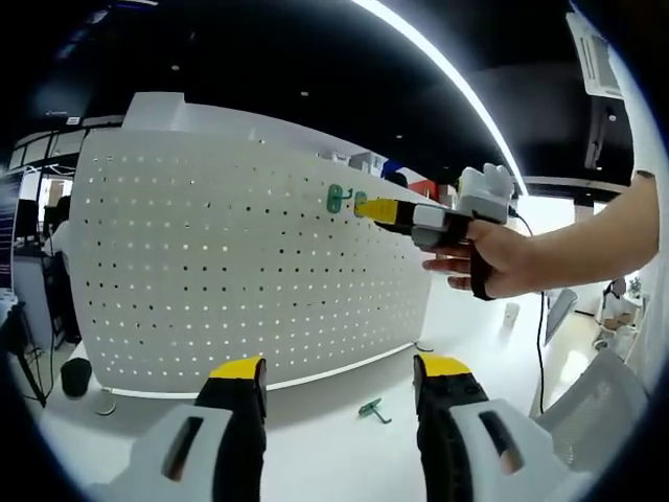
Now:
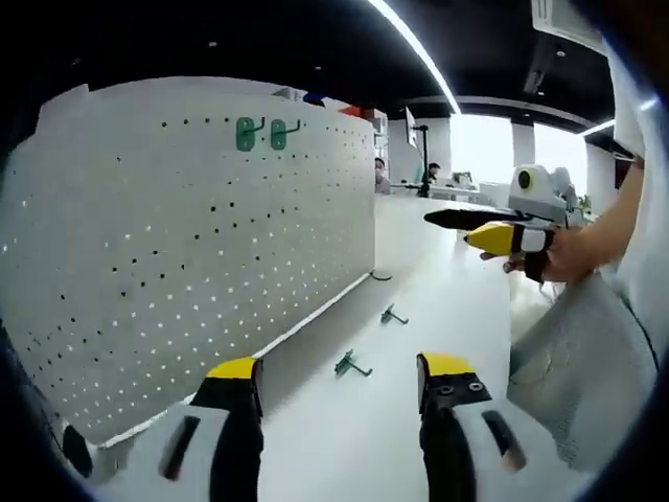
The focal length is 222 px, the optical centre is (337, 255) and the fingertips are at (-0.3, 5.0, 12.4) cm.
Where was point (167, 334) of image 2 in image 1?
[209, 335]
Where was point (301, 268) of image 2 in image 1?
[345, 323]
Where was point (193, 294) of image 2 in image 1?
[245, 313]
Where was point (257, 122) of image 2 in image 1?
[345, 192]
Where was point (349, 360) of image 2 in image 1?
[374, 407]
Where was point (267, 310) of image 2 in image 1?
[303, 349]
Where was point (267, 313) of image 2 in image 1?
[302, 352]
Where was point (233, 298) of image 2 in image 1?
[277, 329]
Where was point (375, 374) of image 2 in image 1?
[394, 424]
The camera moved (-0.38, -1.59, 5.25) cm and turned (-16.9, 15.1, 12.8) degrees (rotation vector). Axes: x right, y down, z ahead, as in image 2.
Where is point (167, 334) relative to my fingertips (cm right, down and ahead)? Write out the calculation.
Same point in image 1: (209, 335)
Lens distortion: too large to triangulate
Depth by eye ≈ 18.6 cm
Right of the camera ≈ -19.5 cm
Down from the camera ≈ 9.0 cm
Offset = (right, down, depth) - fingertips = (-19.5, 9.0, 18.6) - (-0.3, 5.0, 12.4) = (-19.2, 4.0, 6.2) cm
Between the fingers? no
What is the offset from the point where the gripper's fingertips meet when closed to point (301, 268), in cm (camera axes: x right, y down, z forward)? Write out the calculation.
Same point in image 1: (345, 323)
Lens distortion: too large to triangulate
Depth by eye ≈ 35.5 cm
Right of the camera ≈ -5.9 cm
Down from the camera ≈ 2.0 cm
Offset = (right, down, depth) - fingertips = (-5.9, 2.0, 35.5) - (-0.3, 5.0, 12.4) = (-5.6, -3.0, 23.1) cm
Between the fingers? no
